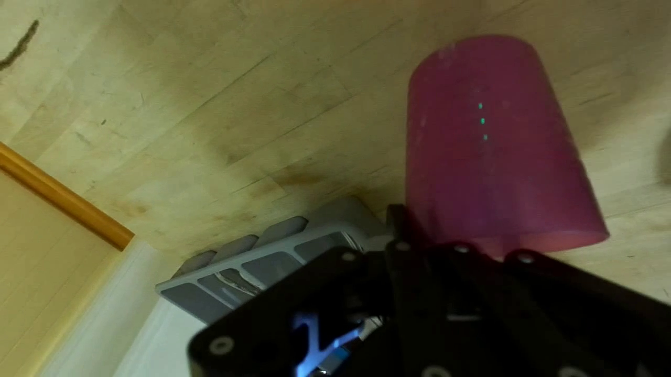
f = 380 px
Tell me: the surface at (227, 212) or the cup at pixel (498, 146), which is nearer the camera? cup at pixel (498, 146)
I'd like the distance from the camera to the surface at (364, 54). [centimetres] 20.9
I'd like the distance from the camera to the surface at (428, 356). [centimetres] 7.3
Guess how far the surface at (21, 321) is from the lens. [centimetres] 175.8
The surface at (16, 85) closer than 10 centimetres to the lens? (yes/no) No
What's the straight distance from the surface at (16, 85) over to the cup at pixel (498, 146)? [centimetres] 33.6
